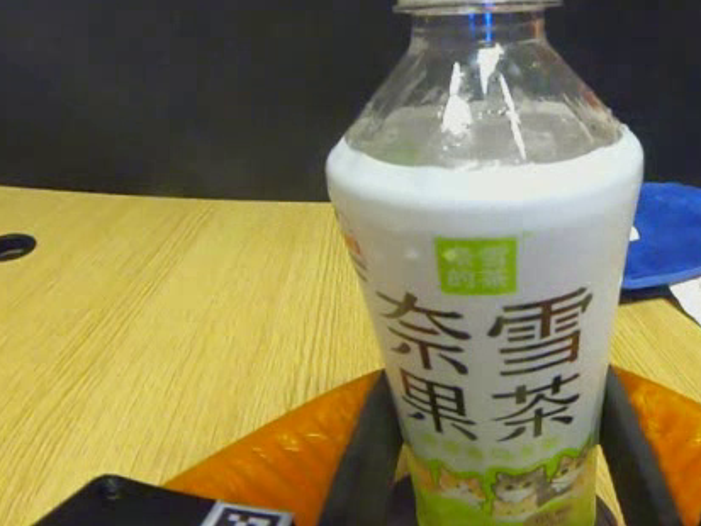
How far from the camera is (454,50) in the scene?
0.271 feet

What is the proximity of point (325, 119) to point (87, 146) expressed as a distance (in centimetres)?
25.0

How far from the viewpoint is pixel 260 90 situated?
1.438 feet

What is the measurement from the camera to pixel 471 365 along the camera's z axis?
9.9 centimetres

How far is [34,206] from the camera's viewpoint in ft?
1.617

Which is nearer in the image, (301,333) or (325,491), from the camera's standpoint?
(325,491)

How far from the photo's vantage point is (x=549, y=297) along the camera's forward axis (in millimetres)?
86

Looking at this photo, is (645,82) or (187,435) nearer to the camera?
(187,435)

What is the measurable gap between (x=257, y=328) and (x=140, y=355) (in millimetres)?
76

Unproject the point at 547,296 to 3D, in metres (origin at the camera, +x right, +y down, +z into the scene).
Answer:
(0.032, 0.007, 0.086)

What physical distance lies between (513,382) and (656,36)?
41.1 cm

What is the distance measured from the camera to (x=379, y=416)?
131 mm

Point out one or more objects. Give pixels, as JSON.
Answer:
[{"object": "water bottle", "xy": [486, 285]}]

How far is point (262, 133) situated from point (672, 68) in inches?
14.53

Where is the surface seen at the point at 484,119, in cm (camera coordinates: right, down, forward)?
(2.1, -2.5, 7.9)

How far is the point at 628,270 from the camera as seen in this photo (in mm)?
325

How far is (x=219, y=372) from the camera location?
0.293 meters

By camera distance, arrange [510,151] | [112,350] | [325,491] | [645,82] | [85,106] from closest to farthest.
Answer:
[510,151] < [325,491] < [112,350] < [645,82] < [85,106]
